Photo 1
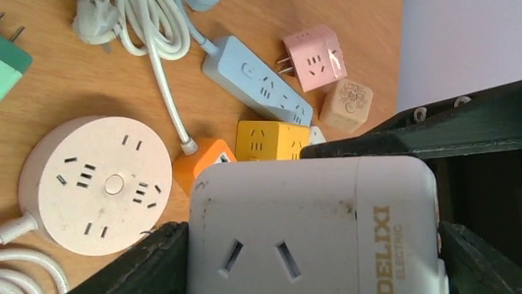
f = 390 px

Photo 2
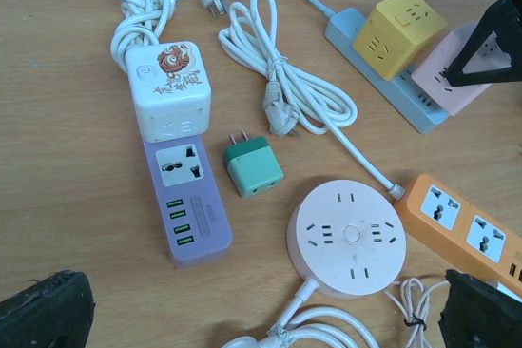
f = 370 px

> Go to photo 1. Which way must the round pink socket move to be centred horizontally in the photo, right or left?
right
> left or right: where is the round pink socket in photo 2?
right
